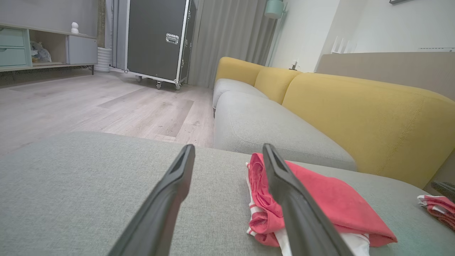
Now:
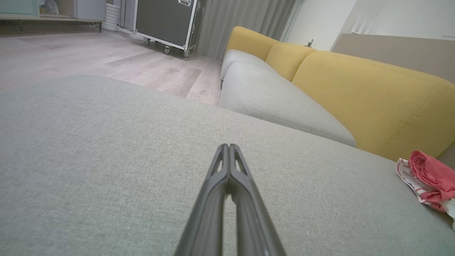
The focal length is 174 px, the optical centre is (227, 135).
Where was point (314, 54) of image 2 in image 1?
[300, 76]
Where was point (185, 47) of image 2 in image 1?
[176, 81]
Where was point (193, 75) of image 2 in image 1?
[186, 106]
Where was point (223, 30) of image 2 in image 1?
[211, 61]
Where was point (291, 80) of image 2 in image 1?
[281, 103]
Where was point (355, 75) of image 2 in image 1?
[343, 94]
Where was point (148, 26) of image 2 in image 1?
[139, 65]
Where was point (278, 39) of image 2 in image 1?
[264, 64]
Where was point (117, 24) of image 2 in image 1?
[109, 65]
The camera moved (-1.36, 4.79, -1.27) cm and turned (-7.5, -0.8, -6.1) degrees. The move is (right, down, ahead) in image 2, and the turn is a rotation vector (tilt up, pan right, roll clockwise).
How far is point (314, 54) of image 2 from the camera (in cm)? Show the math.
Match in image 1: (300, 76)
Lens distortion: small
Corrected for the turn = (300, 76) rotated by (7.5, 0.8, 6.1) degrees = (314, 58)
Disparity in y = 58 - 54 = 4 px, too small to triangulate
Depth ≈ 141.6 cm
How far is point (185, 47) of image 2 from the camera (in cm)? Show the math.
Match in image 1: (176, 81)
Lens distortion: small
Corrected for the turn = (176, 81) rotated by (7.5, 0.8, 6.1) degrees = (184, 50)
Disparity in y = 50 - 47 = 3 px, too small to triangulate
Depth ≈ 234.7 cm
